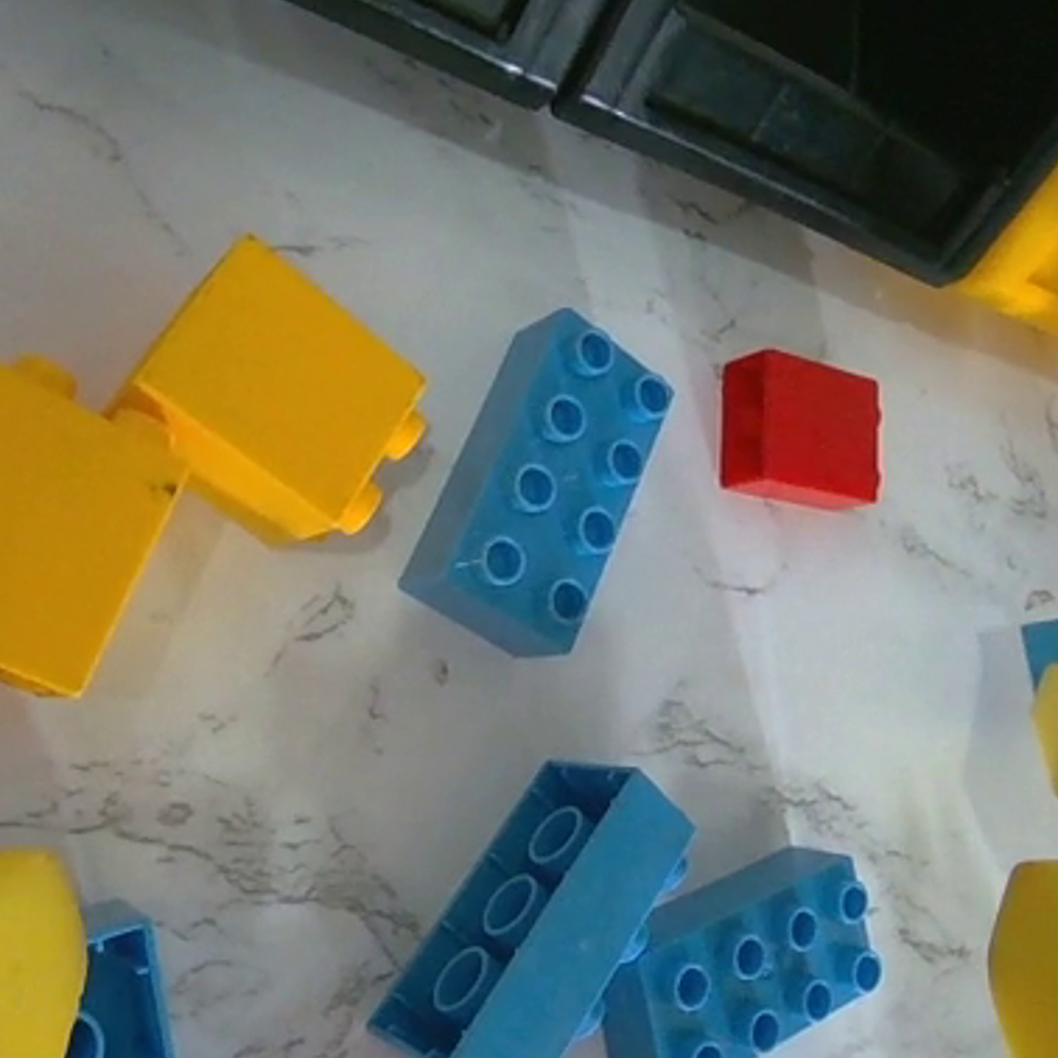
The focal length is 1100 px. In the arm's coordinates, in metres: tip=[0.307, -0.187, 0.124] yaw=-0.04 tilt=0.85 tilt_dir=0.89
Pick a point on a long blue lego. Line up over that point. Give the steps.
Long blue lego: at (508, 981)
Spot straight below the gripper: (173, 813)
Error right in the image ≈ 0.048 m
Error up in the image ≈ -0.028 m
Image right, in the arm's axes = (cos(yaw), sin(yaw)) = (cos(-0.04), sin(-0.04)) = (0.999, -0.040)
Image up, in the arm's axes = (-sin(yaw), cos(yaw)) = (0.040, 0.999)
Move = error right · image right + error up · image up = 0.048 · (0.999, -0.040) + (-0.028) · (0.040, 0.999) = (0.047, -0.030) m
Goal = tip + move = (0.307, -0.187) + (0.047, -0.030) = (0.354, -0.217) m
Length of the move = √(0.047² + (-0.030)²) = 0.056 m
Lined up before the move (within 0.02 m)? 0.056 ≥ 0.02, so no
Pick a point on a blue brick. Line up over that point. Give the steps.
Blue brick: at (524, 527)
Spot straight below the gripper: (173, 813)
Error right in the image ≈ 0.058 m
Error up in the image ≈ 0.052 m
Image right, in the arm's axes = (cos(yaw), sin(yaw)) = (cos(-0.04), sin(-0.04)) = (0.999, -0.040)
Image up, in the arm's axes = (-sin(yaw), cos(yaw)) = (0.040, 0.999)
Move = error right · image right + error up · image up = 0.058 · (0.999, -0.040) + 0.052 · (0.040, 0.999) = (0.060, 0.050) m
Goal = tip + move = (0.307, -0.187) + (0.060, 0.050) = (0.367, -0.137) m
Length of the move = √(0.060² + 0.050²) = 0.078 m
Lined up before the move (within 0.02 m)? 0.078 ≥ 0.02, so no
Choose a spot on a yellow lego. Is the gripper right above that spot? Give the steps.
Yellow lego: at (284, 401)
Spot straight below the gripper: (173, 813)
Error right in the image ≈ 0.005 m
Error up in the image ≈ 0.066 m
Image right, in the arm's axes = (cos(yaw), sin(yaw)) = (cos(-0.04), sin(-0.04)) = (0.999, -0.040)
Image up, in the arm's axes = (-sin(yaw), cos(yaw)) = (0.040, 0.999)
Move = error right · image right + error up · image up = 0.005 · (0.999, -0.040) + 0.066 · (0.040, 0.999) = (0.008, 0.066) m
Goal = tip + move = (0.307, -0.187) + (0.008, 0.066) = (0.315, -0.121) m
Length of the move = √(0.008² + 0.066²) = 0.066 m
Lined up (within 0.02 m)? 0.066 ≥ 0.02, so no
